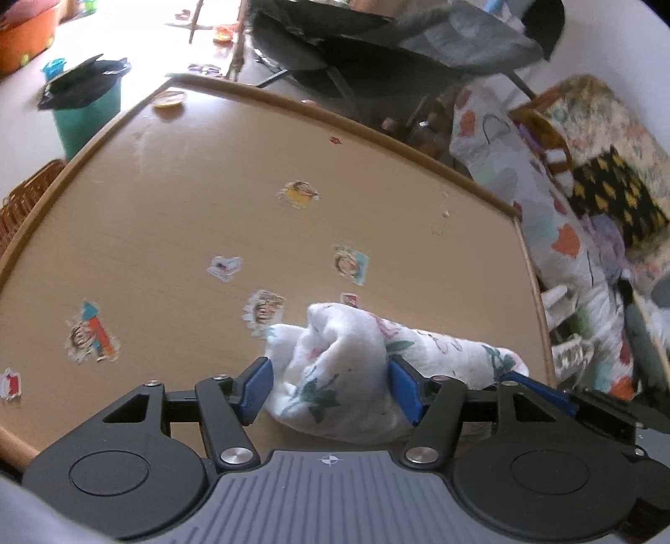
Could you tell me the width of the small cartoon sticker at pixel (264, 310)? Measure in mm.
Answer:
Approximately 23 mm.
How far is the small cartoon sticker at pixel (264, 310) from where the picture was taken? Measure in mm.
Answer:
Approximately 180 mm.
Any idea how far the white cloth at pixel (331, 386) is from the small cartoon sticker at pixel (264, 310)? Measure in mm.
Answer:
Approximately 73 mm.
